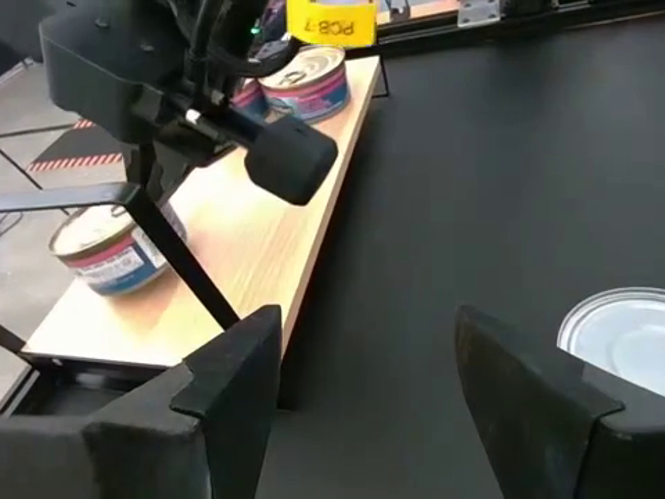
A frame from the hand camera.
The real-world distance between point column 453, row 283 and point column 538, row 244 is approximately 67 mm.
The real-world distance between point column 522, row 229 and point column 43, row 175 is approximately 3074 mm.
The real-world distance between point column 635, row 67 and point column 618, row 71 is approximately 16 mm.
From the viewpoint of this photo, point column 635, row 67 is 444 mm away.
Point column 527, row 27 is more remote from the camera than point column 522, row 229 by 219 mm.
